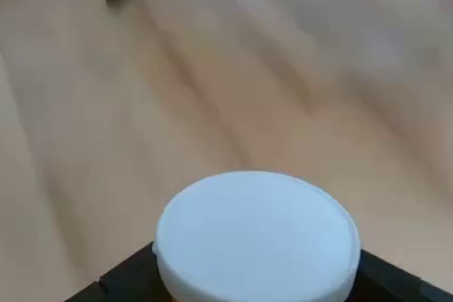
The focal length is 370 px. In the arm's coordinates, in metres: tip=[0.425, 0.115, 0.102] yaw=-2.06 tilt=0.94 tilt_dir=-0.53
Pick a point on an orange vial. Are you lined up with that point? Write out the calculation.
Orange vial: at (256, 284)
Spot straight below the gripper: (252, 244)
Error right in the picture ≈ -0.004 m
Error up in the picture ≈ -0.020 m
Picture right, in the arm's axes = (cos(yaw), sin(yaw)) = (cos(-2.06), sin(-2.06)) = (-0.470, -0.883)
Picture up, in the arm's axes = (-sin(yaw), cos(yaw)) = (0.883, -0.470)
Move = error right · picture right + error up · picture up = -0.004 · (-0.470, -0.883) + (-0.020) · (0.883, -0.470) = (-0.016, 0.013) m
Goal = tip + move = (0.425, 0.115) + (-0.016, 0.013) = (0.409, 0.128) m
Distance to move = √((-0.016)² + 0.013²) = 0.021 m
Lined up (within 0.02 m)? 0.021 ≥ 0.02, so no
